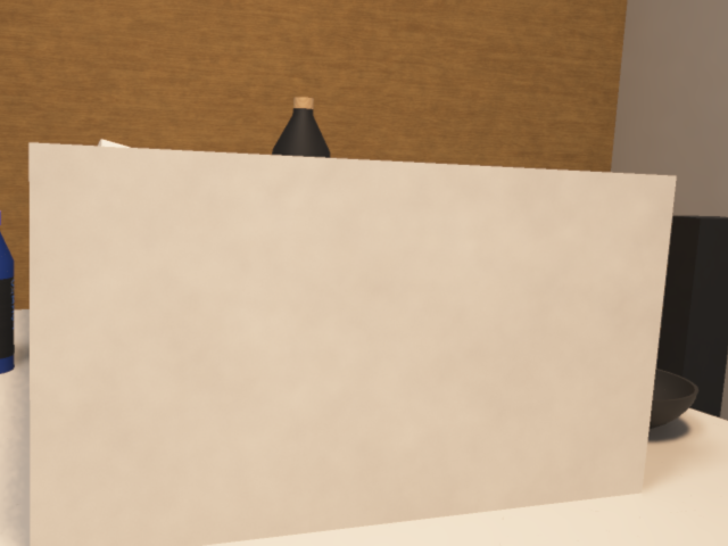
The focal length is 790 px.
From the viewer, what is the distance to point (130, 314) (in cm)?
41.0

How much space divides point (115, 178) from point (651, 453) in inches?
18.70

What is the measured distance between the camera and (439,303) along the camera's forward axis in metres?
0.480

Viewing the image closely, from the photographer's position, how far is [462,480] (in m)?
0.505

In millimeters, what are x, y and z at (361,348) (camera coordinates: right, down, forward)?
(-2, 44, 465)

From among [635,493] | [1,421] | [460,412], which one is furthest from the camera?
[1,421]

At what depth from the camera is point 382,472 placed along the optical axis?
18.99 inches

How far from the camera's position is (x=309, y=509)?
46.7 centimetres

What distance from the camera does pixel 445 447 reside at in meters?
0.497

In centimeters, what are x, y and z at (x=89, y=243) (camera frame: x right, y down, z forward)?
(-14.0, -1.5, 39.7)

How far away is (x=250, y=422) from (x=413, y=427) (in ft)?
0.337

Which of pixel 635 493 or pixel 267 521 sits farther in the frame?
pixel 635 493

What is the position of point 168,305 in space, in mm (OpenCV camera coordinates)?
(-104, 17, 418)

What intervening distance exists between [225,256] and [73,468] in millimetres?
137

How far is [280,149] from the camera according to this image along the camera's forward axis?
1.161 m

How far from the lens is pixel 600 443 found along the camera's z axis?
543 millimetres

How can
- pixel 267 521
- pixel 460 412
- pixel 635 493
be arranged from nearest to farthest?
pixel 267 521 → pixel 460 412 → pixel 635 493

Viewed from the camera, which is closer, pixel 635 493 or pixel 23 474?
pixel 23 474

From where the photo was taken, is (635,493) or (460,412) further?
(635,493)

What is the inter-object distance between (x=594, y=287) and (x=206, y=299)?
0.253 meters

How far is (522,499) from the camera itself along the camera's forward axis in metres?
0.526

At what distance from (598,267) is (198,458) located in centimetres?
27.9

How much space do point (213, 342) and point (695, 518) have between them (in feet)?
1.104
